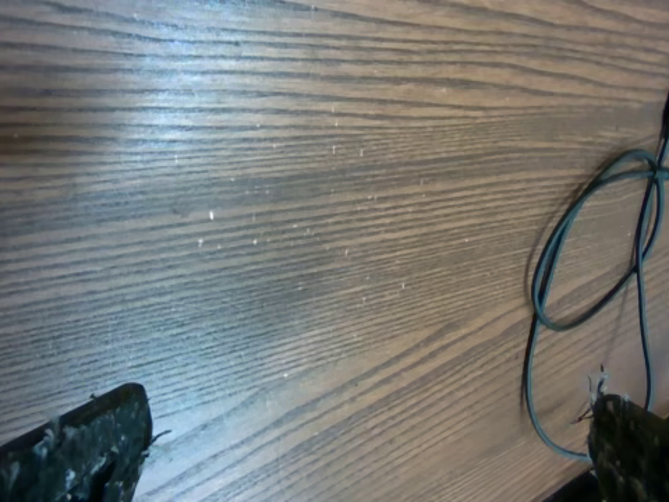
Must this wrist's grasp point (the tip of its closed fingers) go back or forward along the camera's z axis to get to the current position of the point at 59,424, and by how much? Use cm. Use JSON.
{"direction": "back", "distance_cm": 1.9}

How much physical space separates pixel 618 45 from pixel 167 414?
293mm

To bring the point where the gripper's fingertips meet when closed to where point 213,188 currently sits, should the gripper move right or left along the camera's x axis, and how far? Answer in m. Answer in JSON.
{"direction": "left", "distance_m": 0.051}

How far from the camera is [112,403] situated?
8.6 centimetres

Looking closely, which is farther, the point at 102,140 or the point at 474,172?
the point at 474,172

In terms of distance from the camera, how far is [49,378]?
6.35 inches

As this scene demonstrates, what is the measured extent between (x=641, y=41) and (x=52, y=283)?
314 millimetres

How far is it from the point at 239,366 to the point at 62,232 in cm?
8.2

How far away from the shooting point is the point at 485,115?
0.211 metres

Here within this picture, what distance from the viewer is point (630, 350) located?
0.355 meters

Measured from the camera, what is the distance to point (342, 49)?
17.1cm

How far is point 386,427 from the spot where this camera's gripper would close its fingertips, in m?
0.164

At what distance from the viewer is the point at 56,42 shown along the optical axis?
135 mm

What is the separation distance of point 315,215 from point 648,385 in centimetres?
38.4

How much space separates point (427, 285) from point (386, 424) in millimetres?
81

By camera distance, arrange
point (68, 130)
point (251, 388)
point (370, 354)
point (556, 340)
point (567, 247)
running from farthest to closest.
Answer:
point (556, 340) → point (567, 247) → point (370, 354) → point (251, 388) → point (68, 130)

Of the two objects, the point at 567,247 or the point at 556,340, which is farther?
the point at 556,340

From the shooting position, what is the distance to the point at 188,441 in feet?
0.633

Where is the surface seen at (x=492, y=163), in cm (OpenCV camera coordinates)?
(8.0, -4.4, 22.2)

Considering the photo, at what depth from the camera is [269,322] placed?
0.634 feet

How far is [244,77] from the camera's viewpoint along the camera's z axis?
159mm

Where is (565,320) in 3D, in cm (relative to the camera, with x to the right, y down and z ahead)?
(15.8, 4.7, 29.6)

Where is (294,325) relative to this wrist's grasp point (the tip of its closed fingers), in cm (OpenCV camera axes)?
(-2.5, -0.2, 10.4)

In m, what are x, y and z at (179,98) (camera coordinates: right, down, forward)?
(-0.050, -0.050, 0.152)

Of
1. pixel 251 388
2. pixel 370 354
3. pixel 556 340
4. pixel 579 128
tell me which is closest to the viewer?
pixel 251 388

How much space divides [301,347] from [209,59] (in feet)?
0.396

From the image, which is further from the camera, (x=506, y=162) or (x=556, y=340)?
(x=556, y=340)
